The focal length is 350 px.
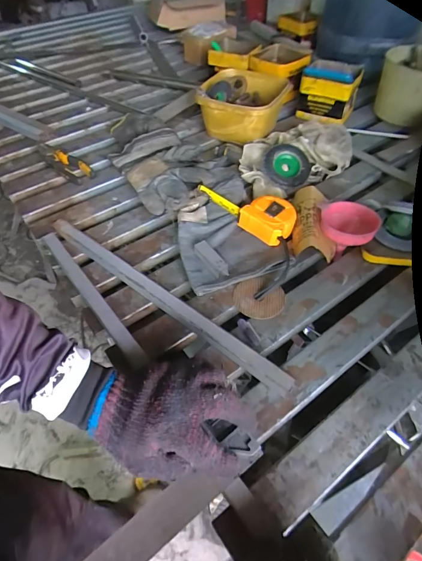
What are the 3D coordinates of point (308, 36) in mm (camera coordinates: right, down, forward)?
(279, -697, 989)

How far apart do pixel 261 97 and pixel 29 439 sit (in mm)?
1273

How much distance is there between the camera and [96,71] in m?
1.00

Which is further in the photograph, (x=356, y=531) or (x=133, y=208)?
(x=133, y=208)

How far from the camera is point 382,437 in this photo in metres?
0.37

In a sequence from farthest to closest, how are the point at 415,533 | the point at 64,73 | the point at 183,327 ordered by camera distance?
the point at 64,73 → the point at 183,327 → the point at 415,533

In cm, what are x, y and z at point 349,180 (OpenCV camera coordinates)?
(26.3, -19.1, 65.5)

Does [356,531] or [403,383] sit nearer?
[356,531]

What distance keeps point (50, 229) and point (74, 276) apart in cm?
12.4

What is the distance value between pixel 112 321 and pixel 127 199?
10.88 inches

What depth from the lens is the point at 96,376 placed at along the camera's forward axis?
355 mm

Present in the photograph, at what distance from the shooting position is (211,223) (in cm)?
57.2

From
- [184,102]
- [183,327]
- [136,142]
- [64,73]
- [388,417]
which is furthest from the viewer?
[64,73]

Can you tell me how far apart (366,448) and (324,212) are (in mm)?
336

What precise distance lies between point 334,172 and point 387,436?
0.47m

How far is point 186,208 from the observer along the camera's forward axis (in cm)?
57.7

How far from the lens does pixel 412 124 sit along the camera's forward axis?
75.1 cm

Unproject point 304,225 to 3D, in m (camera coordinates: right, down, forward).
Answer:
(0.144, -0.084, 0.529)

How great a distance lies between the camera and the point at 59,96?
932 mm

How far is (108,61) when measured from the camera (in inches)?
42.08

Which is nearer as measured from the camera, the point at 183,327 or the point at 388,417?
the point at 388,417

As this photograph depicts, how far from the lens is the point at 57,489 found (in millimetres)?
645

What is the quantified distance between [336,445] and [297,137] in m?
0.57
